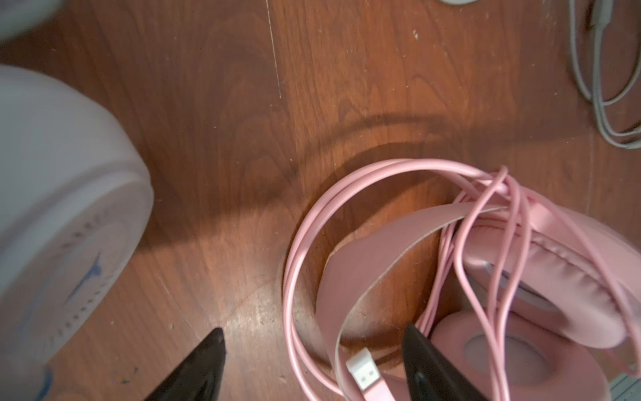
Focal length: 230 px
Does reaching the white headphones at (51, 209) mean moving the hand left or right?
Left.
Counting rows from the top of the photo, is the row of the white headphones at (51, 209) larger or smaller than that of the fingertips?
Smaller.
